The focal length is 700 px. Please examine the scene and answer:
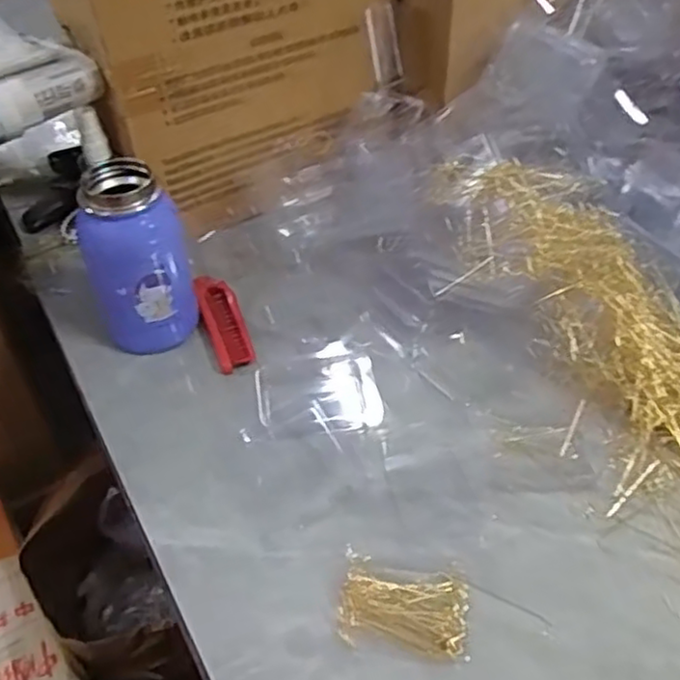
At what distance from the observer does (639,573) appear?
0.423 metres

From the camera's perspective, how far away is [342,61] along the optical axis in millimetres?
654

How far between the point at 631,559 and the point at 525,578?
0.225 ft

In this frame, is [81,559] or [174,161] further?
[81,559]

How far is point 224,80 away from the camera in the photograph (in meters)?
0.597

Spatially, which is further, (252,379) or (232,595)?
(252,379)

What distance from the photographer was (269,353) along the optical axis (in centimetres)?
55.5

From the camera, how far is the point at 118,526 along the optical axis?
0.809 meters

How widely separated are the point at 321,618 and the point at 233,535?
0.262ft

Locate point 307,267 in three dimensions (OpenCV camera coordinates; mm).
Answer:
(-29, -65, 624)

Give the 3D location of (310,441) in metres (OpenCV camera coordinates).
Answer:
(-0.021, 0.072, 0.497)

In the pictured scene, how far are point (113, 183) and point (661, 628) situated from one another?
18.20 inches

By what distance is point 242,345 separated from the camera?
0.560 meters

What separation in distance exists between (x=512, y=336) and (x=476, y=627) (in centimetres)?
22.6

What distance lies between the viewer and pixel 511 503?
0.458m

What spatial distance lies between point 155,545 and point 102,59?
377mm

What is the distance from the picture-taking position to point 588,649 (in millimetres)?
391

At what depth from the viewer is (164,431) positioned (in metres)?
0.496

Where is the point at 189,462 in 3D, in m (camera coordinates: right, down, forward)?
(-0.104, 0.085, 0.482)

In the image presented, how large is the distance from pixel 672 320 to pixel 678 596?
0.193 m

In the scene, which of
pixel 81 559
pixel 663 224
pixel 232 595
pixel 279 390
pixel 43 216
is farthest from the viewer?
pixel 81 559

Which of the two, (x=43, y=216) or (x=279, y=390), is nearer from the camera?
(x=279, y=390)

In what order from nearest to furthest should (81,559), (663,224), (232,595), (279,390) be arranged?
(232,595)
(279,390)
(663,224)
(81,559)
